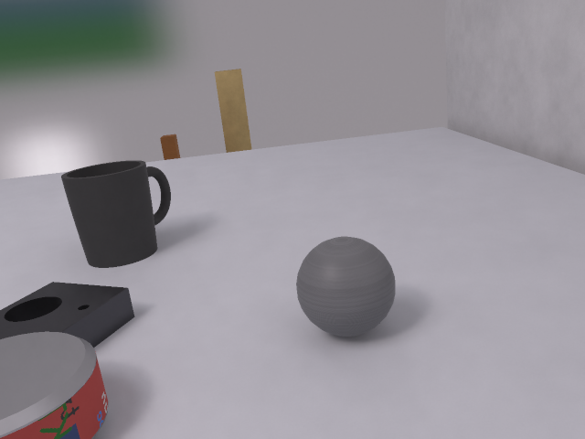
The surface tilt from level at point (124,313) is 90°.
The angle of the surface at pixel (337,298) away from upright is 13°.
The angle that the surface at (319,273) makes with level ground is 52°.
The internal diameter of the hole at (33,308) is 3.4 cm.
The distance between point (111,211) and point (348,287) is 25.0 cm.
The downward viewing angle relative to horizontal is 17°.
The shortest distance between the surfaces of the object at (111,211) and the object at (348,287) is 20.0 cm.
